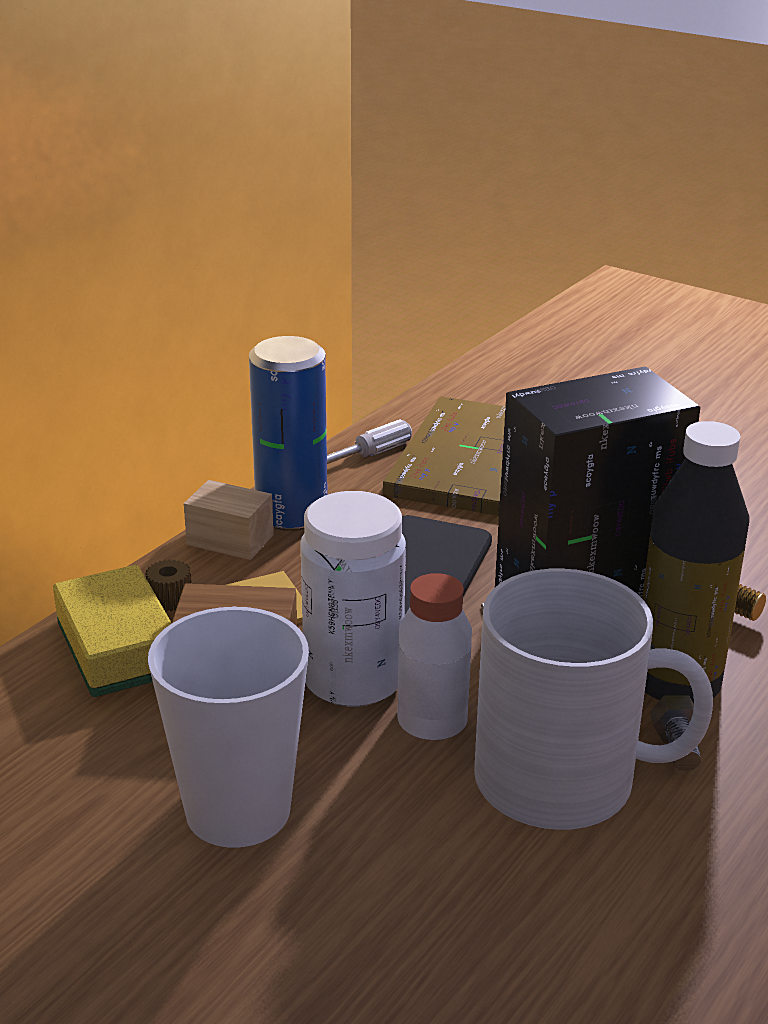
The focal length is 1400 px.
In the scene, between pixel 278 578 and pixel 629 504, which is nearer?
pixel 629 504

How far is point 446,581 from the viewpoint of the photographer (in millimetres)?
799

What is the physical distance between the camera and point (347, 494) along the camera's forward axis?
82.6 centimetres

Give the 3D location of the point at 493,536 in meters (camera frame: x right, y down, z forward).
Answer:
(0.079, 0.018, 1.017)

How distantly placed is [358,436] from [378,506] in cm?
30.3

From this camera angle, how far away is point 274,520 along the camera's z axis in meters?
1.015

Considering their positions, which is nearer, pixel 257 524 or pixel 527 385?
pixel 257 524

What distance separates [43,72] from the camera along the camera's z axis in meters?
1.221

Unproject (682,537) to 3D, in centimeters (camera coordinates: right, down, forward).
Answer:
(16.9, 1.4, 79.6)

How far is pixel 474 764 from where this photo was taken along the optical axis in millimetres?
805

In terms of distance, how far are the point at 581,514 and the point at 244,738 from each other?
0.249 meters

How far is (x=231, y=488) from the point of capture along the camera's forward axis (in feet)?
3.295

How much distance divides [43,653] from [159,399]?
62.7 cm

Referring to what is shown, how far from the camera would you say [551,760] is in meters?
0.736

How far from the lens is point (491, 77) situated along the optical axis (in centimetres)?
470.0

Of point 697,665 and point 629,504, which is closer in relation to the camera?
point 697,665

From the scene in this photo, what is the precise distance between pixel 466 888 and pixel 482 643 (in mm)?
127
